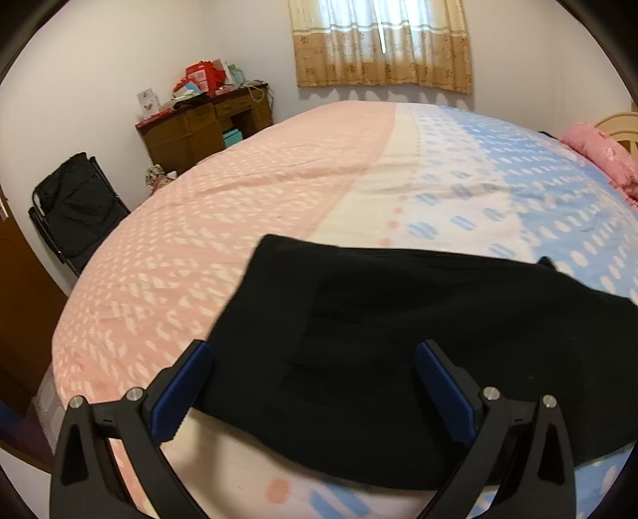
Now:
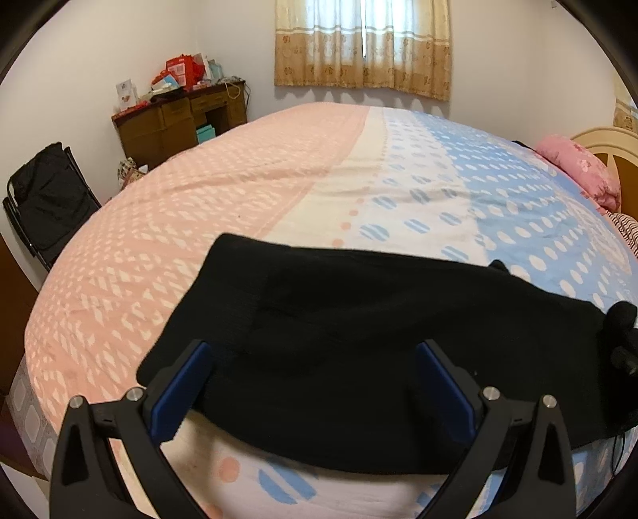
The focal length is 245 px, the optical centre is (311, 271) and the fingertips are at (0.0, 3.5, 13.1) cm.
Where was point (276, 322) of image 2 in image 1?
[331, 333]
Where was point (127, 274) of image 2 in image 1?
[161, 280]
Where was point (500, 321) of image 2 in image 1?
[552, 323]
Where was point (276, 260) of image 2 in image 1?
[329, 261]
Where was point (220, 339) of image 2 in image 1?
[274, 350]
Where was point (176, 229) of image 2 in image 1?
[212, 232]
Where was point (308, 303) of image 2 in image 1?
[365, 310]
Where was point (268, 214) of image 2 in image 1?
[310, 213]
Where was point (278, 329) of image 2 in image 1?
[335, 342]
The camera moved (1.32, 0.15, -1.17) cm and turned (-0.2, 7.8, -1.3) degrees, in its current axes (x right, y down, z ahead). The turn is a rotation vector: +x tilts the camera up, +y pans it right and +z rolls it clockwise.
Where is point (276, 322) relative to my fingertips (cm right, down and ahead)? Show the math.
Match in image 1: (331, 333)
Lens distortion: too large to triangulate
Depth by eye ≈ 14.1 cm
Right of the camera = (x − centre x) × depth / focal length = (276 − 311) × 14.1 / 245 = -2.0 cm
Down from the camera = (y − centre y) × depth / focal length = (322 − 271) × 14.1 / 245 = 2.9 cm
From the fingertips = (right, down, depth) − fingertips = (-2.0, 2.9, 14.1) − (0.0, 3.5, 13.1) = (-2.0, -0.6, 1.0) cm
Between the fingers? maybe
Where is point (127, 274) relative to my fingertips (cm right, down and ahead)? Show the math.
Match in image 1: (161, 280)
Lens distortion: too large to triangulate
Depth by eye ≈ 18.1 cm
Right of the camera ≈ -17.2 cm
Down from the camera ≈ 0.2 cm
From the fingertips = (right, down, depth) − fingertips = (-17.2, 0.2, 18.1) − (0.0, 3.5, 13.1) = (-17.2, -3.3, 5.0) cm
Between the fingers? no
